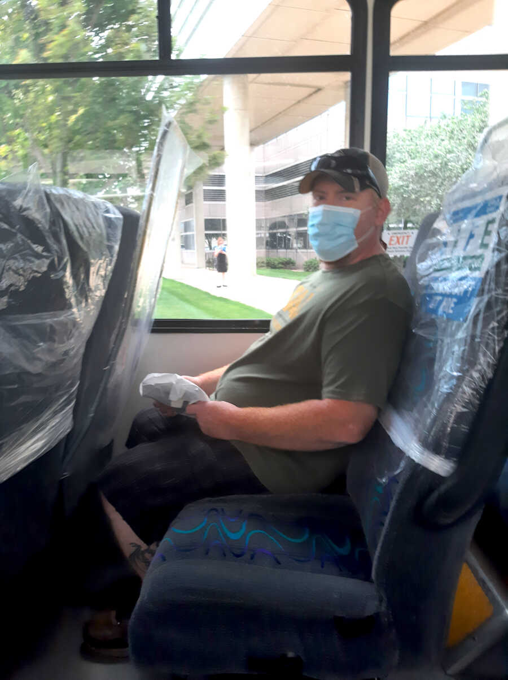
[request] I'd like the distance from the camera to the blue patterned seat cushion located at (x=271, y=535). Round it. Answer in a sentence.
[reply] The blue patterned seat cushion located at (x=271, y=535) has a depth from the camera of 1.4 m.
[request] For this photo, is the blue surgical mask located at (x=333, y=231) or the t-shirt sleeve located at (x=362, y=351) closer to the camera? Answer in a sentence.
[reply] The blue surgical mask located at (x=333, y=231) and the t-shirt sleeve located at (x=362, y=351) differ in depth, and the closer of them is the t-shirt sleeve.
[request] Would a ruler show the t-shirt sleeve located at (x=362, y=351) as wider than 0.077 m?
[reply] Yes.
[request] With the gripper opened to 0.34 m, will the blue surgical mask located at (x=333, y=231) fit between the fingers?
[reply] Yes.
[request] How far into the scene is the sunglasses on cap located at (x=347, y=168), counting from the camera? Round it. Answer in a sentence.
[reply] Relative to the camera, the sunglasses on cap located at (x=347, y=168) sits at a depth of 1.7 m.
